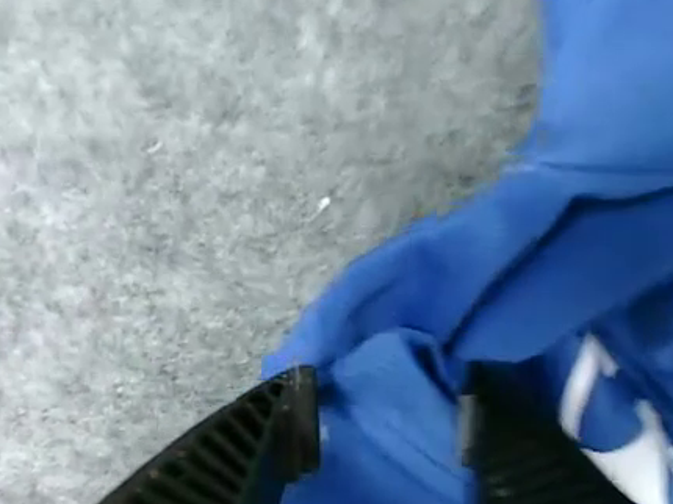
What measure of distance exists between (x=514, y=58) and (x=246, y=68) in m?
0.051

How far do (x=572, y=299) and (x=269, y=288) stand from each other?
62mm

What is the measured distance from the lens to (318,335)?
134 millimetres

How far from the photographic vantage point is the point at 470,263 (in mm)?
127

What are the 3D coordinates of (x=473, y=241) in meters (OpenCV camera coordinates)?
(0.024, -0.002, 0.126)

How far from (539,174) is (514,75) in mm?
25

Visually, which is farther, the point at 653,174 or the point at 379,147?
the point at 379,147

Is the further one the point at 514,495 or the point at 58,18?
the point at 58,18

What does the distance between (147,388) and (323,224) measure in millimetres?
56

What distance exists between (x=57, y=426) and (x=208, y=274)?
0.053 m

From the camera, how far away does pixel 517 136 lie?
5.51 inches

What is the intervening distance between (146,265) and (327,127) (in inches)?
1.88

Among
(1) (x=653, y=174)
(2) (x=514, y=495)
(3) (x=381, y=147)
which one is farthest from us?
(3) (x=381, y=147)

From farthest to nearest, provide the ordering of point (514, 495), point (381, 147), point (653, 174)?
point (381, 147)
point (653, 174)
point (514, 495)

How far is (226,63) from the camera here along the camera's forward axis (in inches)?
5.34

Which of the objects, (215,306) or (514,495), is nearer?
(514,495)

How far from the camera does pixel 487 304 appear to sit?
129mm

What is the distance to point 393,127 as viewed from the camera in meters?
0.141

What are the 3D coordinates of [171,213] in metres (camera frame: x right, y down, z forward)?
(-0.034, -0.008, 0.146)

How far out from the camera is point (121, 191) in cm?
14.4

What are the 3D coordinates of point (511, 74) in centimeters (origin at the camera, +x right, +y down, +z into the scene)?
(3.3, -3.4, 13.6)

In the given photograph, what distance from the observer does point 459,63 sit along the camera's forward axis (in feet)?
0.448

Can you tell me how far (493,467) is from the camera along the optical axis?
100 millimetres
